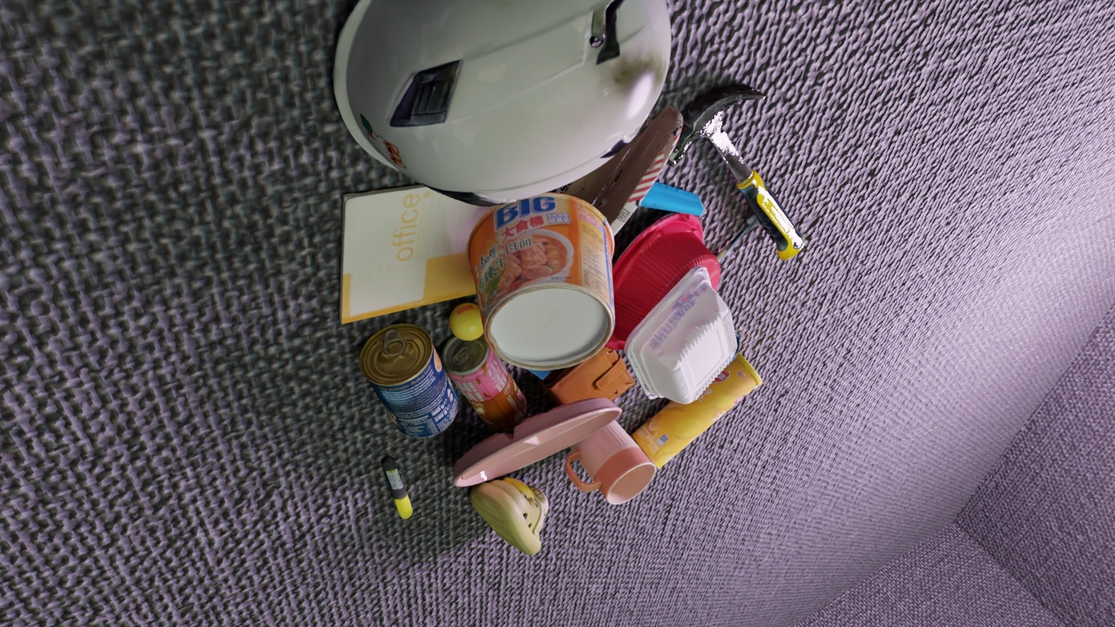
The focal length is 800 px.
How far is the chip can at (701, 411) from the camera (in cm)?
123.9
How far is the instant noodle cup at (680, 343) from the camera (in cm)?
94.6
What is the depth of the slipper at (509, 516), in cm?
113.5
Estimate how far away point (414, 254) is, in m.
0.777
